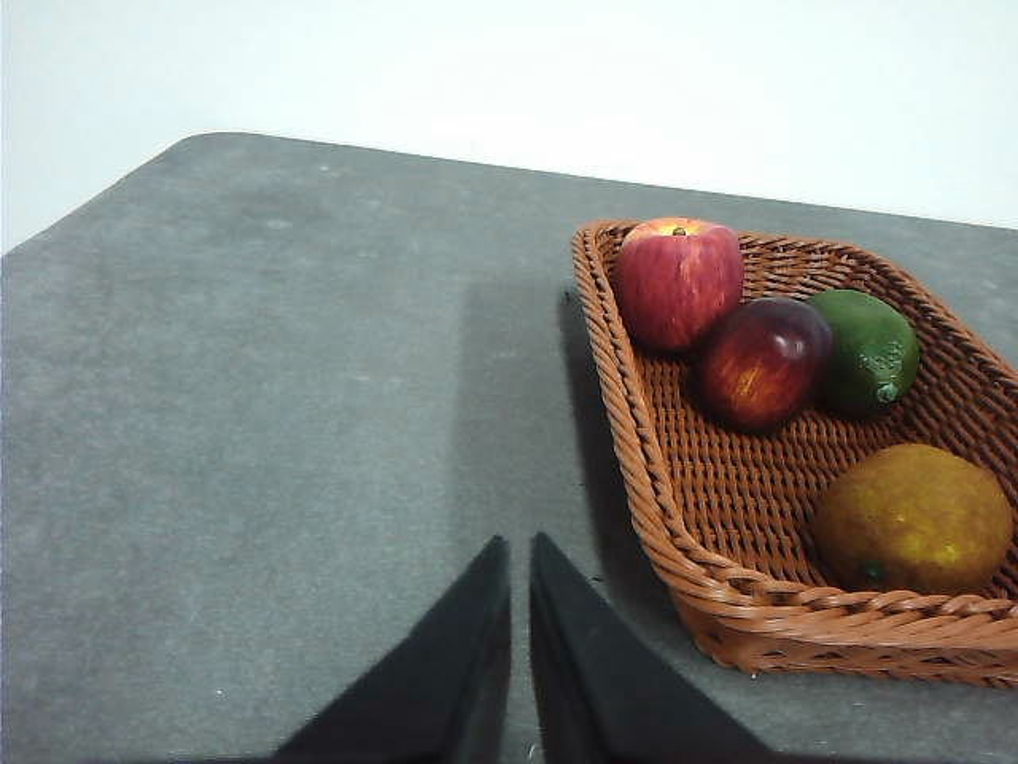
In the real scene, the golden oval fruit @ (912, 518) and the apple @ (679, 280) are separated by 6.4in, point to point.
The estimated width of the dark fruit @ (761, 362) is 2.7in.
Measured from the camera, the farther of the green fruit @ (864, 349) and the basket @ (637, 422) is the green fruit.
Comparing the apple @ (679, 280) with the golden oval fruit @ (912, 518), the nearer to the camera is the golden oval fruit.
